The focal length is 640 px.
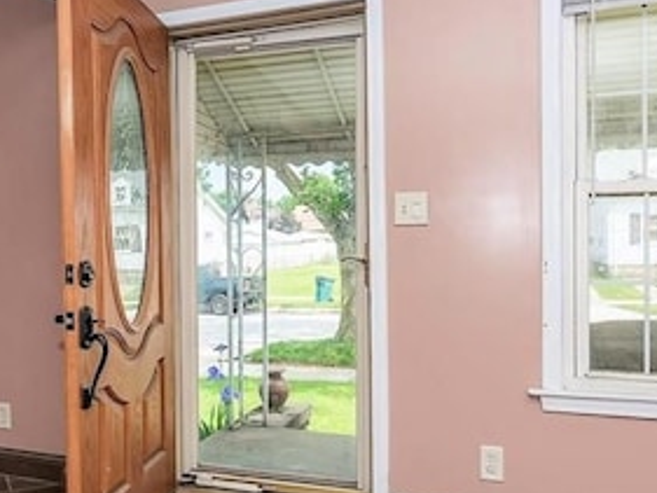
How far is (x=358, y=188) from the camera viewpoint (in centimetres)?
273

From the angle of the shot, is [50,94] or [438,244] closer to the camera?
[438,244]

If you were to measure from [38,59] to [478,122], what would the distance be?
2088 millimetres

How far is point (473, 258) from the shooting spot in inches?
98.5

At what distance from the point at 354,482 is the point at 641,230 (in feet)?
5.09

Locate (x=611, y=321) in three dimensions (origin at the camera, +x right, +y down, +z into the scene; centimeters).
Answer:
(102, 28, 247)

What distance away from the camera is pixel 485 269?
8.17 feet

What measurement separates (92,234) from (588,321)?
5.93 ft

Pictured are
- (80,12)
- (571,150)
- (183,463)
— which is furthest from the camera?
(183,463)

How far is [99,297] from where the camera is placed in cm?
206

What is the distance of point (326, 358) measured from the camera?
3812 millimetres

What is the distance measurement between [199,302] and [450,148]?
4.44ft

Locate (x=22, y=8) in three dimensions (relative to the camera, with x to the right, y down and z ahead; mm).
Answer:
(-1511, -1172, 3017)

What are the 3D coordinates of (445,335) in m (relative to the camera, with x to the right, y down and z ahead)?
(0.44, 0.34, 2.52)

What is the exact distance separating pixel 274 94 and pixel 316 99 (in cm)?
23

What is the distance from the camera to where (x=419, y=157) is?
255 cm

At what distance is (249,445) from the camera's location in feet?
11.5

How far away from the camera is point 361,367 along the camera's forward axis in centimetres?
275

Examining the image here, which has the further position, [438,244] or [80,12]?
[438,244]

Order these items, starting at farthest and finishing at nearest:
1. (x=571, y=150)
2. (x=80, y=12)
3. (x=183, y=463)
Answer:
(x=183, y=463) > (x=571, y=150) > (x=80, y=12)

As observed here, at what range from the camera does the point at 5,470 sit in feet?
9.87

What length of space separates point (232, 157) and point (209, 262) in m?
0.63

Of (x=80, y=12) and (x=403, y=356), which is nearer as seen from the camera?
(x=80, y=12)
